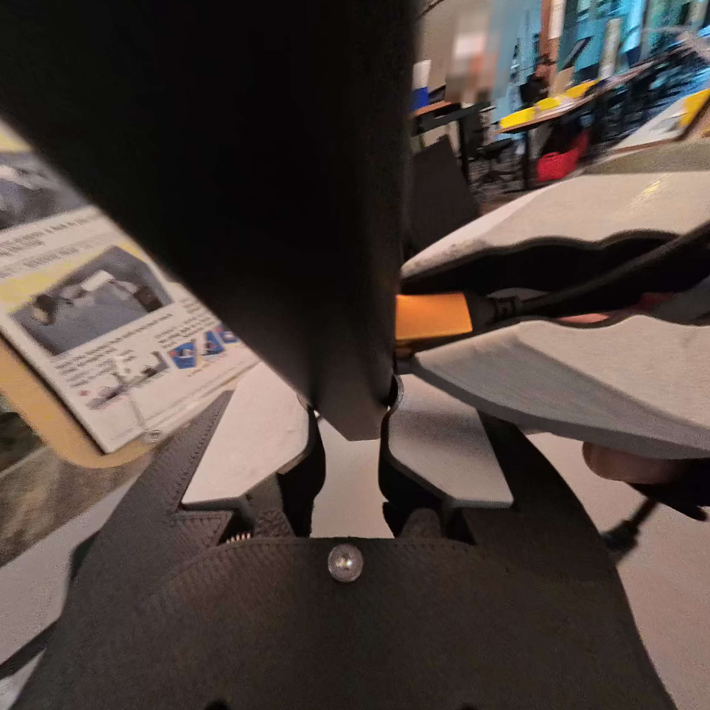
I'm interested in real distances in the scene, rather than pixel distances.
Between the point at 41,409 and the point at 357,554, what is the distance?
396mm

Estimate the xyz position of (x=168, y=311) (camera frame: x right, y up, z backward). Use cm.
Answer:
(-21.7, 5.1, -34.7)

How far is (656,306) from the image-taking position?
0.260 ft

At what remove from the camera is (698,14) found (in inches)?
155.46

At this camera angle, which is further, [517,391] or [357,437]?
[357,437]

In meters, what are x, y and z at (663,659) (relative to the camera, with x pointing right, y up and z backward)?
(0.204, -0.201, -0.197)

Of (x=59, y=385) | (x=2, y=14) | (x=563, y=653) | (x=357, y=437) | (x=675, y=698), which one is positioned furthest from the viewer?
(x=59, y=385)

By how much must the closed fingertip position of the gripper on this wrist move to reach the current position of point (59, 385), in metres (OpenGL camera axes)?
(-0.298, -0.040, -0.157)

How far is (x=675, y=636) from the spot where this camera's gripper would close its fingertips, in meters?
0.303

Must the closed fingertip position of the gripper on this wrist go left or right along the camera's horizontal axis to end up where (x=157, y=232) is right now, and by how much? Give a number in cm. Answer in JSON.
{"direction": "left", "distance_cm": 2.1}

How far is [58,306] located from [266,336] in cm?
37.8

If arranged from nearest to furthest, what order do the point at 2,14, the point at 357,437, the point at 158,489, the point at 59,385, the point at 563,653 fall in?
the point at 2,14 → the point at 563,653 → the point at 158,489 → the point at 357,437 → the point at 59,385

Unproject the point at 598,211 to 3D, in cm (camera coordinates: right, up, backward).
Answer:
(5.8, 3.4, -7.1)

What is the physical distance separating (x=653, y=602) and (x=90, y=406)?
519mm

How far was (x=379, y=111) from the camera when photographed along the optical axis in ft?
0.087

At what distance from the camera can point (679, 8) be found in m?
3.988

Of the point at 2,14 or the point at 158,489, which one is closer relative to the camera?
the point at 2,14

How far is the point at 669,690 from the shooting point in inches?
7.35

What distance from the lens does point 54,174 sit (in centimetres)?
29.5

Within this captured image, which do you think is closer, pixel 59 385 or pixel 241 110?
pixel 241 110

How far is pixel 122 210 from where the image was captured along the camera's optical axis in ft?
0.097

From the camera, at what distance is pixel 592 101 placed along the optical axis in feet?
11.130

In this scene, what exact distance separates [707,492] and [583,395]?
5.0 centimetres

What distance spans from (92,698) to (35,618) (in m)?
0.519

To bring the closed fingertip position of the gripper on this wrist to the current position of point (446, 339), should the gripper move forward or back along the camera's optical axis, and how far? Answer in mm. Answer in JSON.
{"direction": "back", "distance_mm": 77}

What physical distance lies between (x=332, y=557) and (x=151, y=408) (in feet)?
1.177

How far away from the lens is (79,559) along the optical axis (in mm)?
389
